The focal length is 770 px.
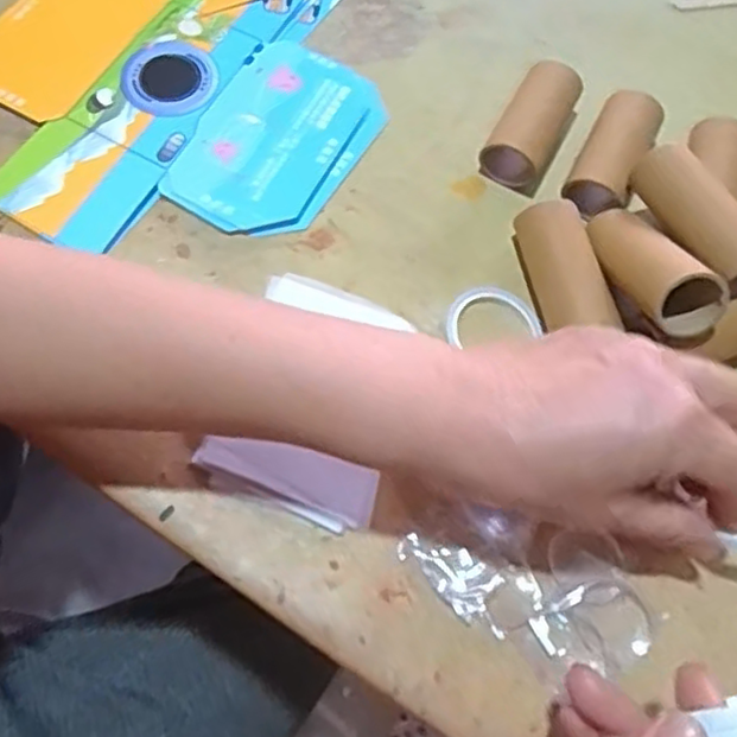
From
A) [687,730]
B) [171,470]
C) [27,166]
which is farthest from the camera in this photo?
[27,166]

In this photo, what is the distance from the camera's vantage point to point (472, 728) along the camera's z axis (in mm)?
335

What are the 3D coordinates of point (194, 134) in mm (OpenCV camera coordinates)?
(-97, -131, 404)

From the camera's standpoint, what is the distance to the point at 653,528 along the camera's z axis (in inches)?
12.64

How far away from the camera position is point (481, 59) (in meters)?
0.47

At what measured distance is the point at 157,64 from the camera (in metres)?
0.43

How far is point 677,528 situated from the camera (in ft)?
1.07

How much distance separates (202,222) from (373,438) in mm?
170

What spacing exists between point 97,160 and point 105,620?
1.084 feet

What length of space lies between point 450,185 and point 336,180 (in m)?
0.07

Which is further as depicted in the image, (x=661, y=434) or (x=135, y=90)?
(x=135, y=90)

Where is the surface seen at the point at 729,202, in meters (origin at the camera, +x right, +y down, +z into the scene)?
(0.171, -0.084, 0.390)

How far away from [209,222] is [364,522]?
0.548 feet

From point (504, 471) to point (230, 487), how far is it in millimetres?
122

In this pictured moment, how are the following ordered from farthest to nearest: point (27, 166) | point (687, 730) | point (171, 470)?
point (27, 166)
point (171, 470)
point (687, 730)

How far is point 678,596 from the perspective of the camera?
36.7cm

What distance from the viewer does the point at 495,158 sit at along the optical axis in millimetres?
425

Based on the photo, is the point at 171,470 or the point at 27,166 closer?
the point at 171,470

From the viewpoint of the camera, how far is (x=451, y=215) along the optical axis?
1.391 feet

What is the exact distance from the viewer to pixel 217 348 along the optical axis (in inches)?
10.95

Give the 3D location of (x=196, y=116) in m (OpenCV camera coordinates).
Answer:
(-0.098, -0.143, 0.411)

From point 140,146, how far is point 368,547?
0.23 metres
